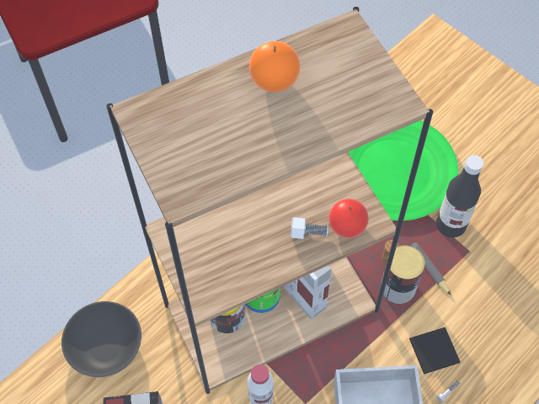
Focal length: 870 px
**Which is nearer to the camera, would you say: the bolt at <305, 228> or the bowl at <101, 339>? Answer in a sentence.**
Between the bolt at <305, 228> and the bowl at <101, 339>, the lens is nearest to the bolt.

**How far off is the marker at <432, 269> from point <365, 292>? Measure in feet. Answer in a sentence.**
The direct distance between point <365, 292> and the marker at <432, 269> works out to 0.5ft.

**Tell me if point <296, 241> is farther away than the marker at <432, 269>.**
no

